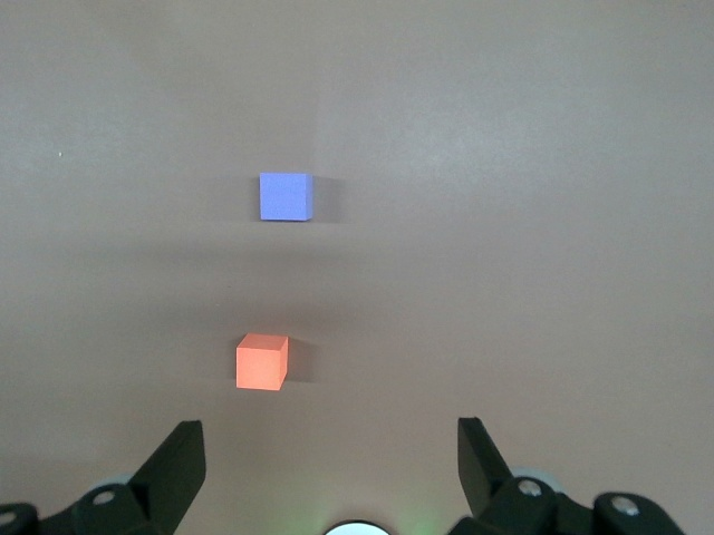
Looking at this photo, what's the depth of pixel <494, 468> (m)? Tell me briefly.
In this image, the depth of pixel <494, 468> is roughly 0.115 metres.
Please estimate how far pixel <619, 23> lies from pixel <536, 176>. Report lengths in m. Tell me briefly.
Measured point to point, pixel <619, 23> and pixel <536, 176> are 0.214 metres apart.
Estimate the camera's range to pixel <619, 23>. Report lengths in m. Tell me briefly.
The camera is separated from pixel <619, 23> by 0.551 metres.
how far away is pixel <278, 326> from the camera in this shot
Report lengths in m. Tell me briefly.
Pixel <278, 326> appears at a camera distance of 0.652 metres.
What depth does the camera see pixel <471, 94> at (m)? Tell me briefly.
Along the camera's viewing axis, pixel <471, 94> is 0.576 metres out.
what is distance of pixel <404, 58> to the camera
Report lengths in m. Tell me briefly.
Pixel <404, 58> has a depth from the camera of 0.570 metres.
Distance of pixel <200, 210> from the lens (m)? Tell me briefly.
Measured from the camera, pixel <200, 210> is 0.623 metres away.
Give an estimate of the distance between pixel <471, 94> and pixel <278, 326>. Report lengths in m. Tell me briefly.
The distance separating pixel <471, 94> and pixel <278, 326> is roughly 0.427 metres.
